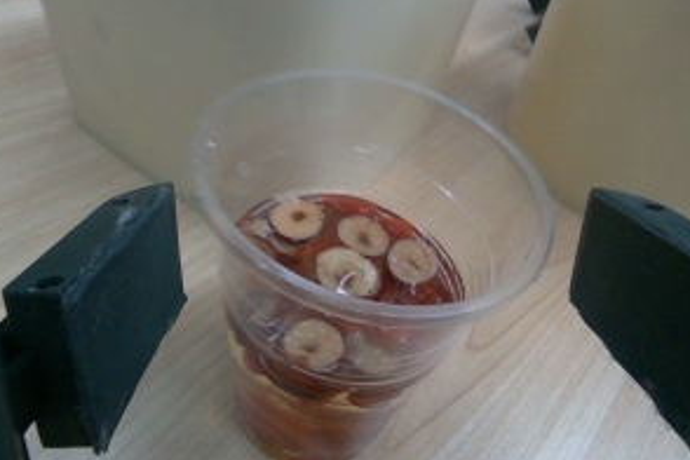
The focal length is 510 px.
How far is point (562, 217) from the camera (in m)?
0.248
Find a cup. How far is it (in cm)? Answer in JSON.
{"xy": [369, 158], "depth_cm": 13.6}
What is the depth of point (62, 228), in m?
0.194
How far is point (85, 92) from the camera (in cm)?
21.6
